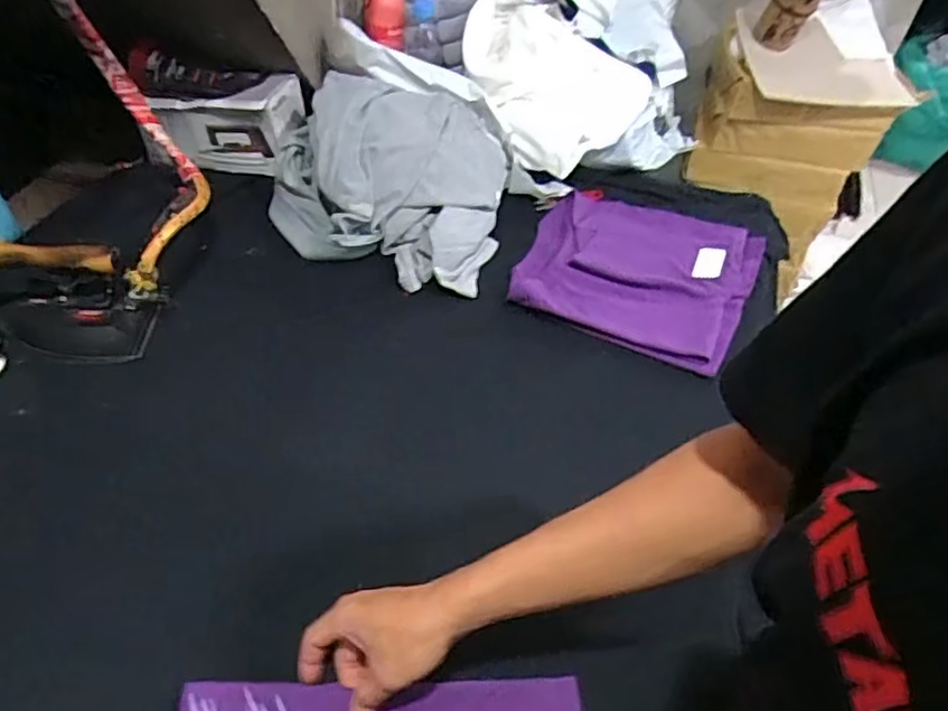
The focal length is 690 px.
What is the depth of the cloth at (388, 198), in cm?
97.4
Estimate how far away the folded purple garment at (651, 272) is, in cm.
93.9
